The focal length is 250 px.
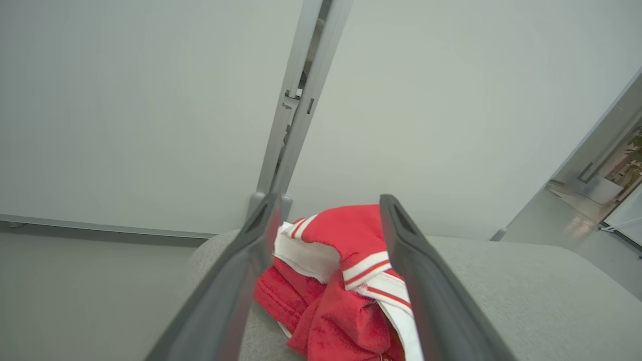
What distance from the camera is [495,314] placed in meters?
0.35

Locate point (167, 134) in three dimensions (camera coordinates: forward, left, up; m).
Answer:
(0.525, 0.337, 0.142)

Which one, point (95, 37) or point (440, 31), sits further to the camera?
point (440, 31)

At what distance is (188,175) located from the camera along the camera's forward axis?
1.924 feet

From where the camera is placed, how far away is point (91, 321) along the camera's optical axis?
1.633ft

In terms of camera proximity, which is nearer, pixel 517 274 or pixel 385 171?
pixel 517 274

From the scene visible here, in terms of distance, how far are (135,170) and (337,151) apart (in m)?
0.48

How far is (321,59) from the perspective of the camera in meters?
0.51

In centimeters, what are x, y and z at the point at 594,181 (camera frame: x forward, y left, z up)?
(243.5, -288.8, 18.8)

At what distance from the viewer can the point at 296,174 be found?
2.131ft

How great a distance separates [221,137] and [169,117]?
0.362 feet

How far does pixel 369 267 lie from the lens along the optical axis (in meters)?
0.20

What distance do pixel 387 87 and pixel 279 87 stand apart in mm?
248

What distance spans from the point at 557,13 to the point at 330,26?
530mm

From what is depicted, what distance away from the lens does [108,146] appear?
0.51m

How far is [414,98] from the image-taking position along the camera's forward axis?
59.2cm

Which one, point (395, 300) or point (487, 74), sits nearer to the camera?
point (395, 300)

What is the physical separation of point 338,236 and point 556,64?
0.80m

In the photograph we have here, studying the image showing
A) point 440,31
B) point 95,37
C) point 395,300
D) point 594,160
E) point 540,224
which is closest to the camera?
point 395,300

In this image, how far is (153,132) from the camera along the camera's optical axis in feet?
1.69

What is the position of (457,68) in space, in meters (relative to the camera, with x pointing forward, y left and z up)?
(0.565, -0.320, 0.310)

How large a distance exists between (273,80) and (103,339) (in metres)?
0.65

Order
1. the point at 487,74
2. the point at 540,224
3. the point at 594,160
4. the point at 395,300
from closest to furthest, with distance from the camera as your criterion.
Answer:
the point at 395,300 < the point at 487,74 < the point at 540,224 < the point at 594,160
